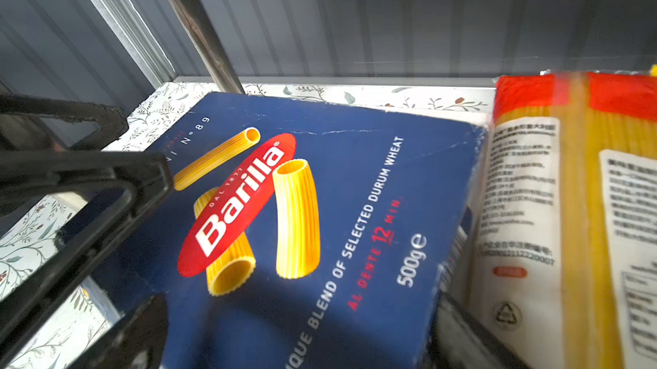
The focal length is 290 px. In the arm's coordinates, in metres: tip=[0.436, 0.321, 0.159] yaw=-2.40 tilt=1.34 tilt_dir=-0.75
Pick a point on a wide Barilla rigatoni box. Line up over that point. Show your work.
Wide Barilla rigatoni box: at (294, 246)
Going straight down, the gripper lands at: (300, 316)
Error right in the picture ≈ -0.003 m
Error up in the picture ≈ 0.025 m
Picture right, in the arm's axes = (cos(yaw), sin(yaw)) = (cos(-2.40), sin(-2.40)) = (-0.737, -0.675)
Picture up, in the arm's axes = (-sin(yaw), cos(yaw)) = (0.675, -0.737)
Move = error right * picture right + error up * picture up = -0.003 * (-0.737, -0.675) + 0.025 * (0.675, -0.737) = (0.019, -0.016) m
Goal = tip + move = (0.436, 0.321) + (0.019, -0.016) = (0.455, 0.305) m
Distance to move = sqrt(0.019^2 + (-0.016)^2) = 0.025 m
Lined up already (within 0.02 m)? 0.025 >= 0.02, so no
